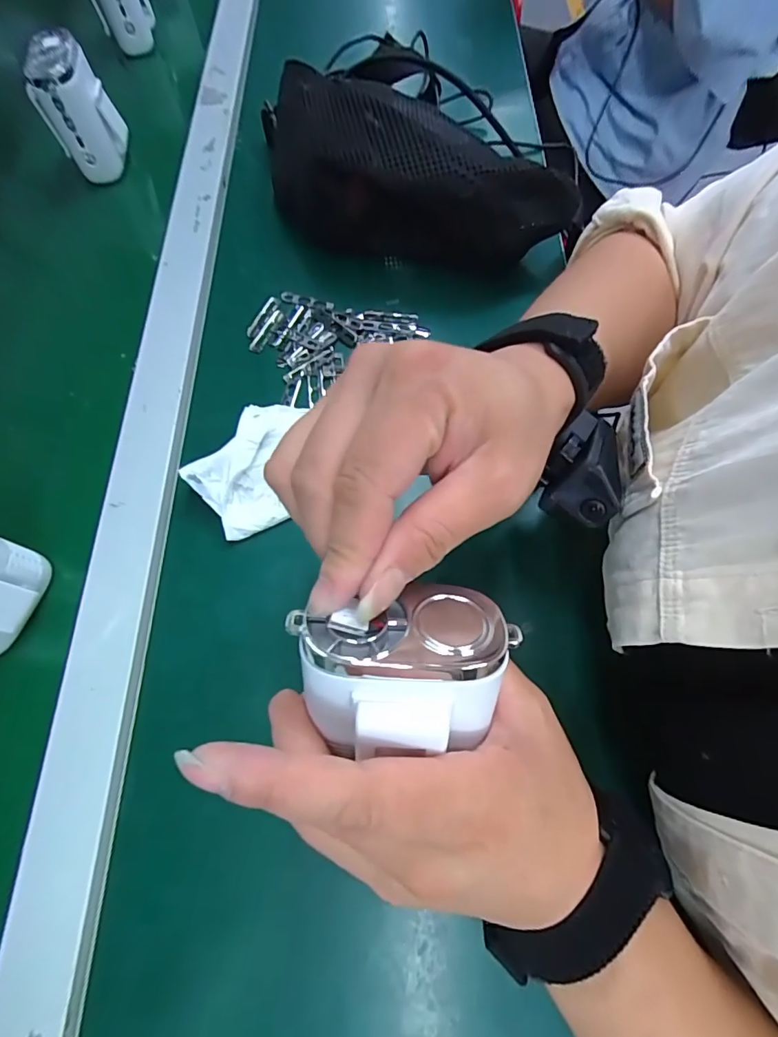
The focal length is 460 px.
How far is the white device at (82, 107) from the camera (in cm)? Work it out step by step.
Endpoints: (34, 34), (119, 180)
Real size ≈ 14.9 cm
Size in the image = √((119 − 34)² + (180 − 34)²) = 169 px
Distance = focal length × real size ÷ size in the image = 460 × 14.9 ÷ 169 = 40.6 cm
